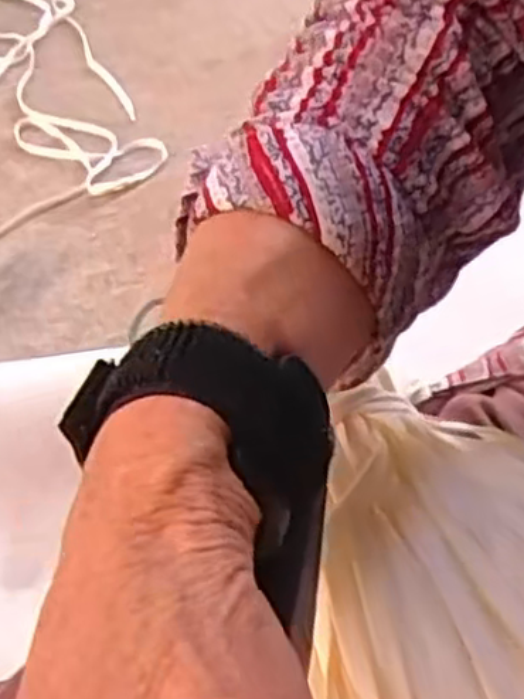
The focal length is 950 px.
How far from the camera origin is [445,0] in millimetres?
257

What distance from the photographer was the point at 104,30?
1.231 m

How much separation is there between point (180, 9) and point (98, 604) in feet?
3.903

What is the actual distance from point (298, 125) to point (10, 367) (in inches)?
22.49

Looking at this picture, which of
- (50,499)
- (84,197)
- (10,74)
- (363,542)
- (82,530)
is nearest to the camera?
(82,530)

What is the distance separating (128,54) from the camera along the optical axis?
1188 mm

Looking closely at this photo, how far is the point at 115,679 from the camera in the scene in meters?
0.166

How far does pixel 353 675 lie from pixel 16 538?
0.484 meters

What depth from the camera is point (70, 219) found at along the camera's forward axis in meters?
0.978

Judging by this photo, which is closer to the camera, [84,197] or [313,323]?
[313,323]

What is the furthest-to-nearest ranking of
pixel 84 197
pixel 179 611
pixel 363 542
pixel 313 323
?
pixel 84 197 > pixel 363 542 > pixel 313 323 > pixel 179 611

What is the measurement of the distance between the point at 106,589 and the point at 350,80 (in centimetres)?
14.7

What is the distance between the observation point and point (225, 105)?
1.162 metres

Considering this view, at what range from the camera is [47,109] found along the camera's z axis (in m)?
1.082

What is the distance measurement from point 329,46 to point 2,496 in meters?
0.546

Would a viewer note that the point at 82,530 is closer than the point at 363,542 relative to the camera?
Yes

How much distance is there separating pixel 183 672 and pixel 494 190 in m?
0.168

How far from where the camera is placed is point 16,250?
944 mm

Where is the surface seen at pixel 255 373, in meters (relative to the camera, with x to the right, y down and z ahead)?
(-0.002, 0.005, 0.208)

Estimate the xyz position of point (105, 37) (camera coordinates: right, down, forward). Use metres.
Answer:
(-0.205, -0.409, 1.222)

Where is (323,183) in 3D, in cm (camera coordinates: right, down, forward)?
(1.5, -4.1, 23.4)

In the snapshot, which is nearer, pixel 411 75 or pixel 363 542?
pixel 411 75

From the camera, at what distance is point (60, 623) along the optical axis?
179mm
